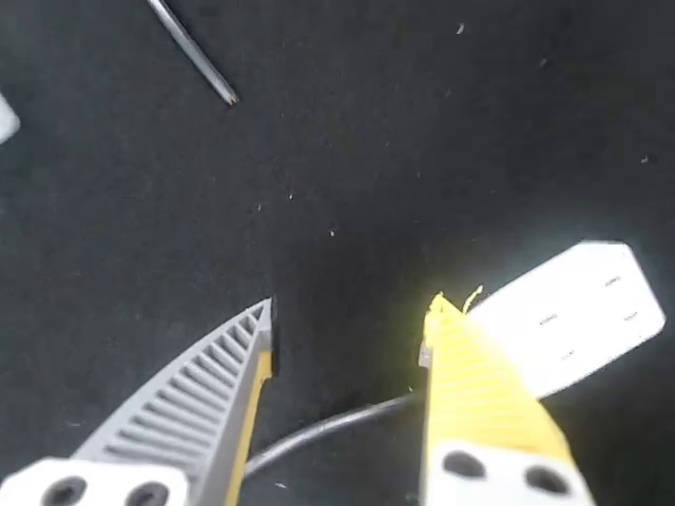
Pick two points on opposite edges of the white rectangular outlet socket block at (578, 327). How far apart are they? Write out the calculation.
Physical size: about 3.2 cm
Edge pixels: (540, 264), (602, 367)
Size in pixels = sqrt((602 - 540)^2 + (367 - 264)^2) = 120 px
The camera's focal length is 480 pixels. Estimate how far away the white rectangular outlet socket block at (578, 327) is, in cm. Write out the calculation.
Distance from the camera = focal length * physical size / size in pixels = 480 * 3.2 / 120 = 12.8 cm
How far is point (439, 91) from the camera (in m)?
0.159
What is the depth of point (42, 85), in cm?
15.4
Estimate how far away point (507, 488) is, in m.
0.070
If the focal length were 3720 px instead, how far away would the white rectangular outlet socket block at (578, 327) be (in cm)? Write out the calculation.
Distance from the camera = focal length * physical size / size in pixels = 3720 * 3.2 / 120 = 99.2 cm
